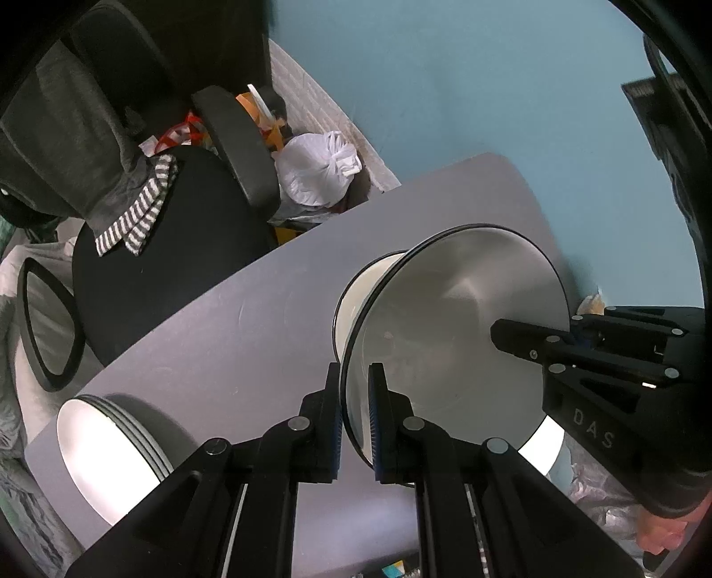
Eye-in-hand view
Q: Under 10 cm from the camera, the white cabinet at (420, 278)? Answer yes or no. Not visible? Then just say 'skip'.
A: skip
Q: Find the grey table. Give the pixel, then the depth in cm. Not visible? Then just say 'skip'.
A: (223, 338), 21.1 cm
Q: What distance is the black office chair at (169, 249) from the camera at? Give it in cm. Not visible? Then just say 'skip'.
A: The image puts the black office chair at (169, 249) at a depth of 41.1 cm.
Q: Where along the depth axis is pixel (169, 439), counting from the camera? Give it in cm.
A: The z-distance from the camera to pixel (169, 439) is 19.4 cm.
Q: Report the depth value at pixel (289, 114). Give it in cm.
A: The distance from the camera to pixel (289, 114) comes out to 79.1 cm.
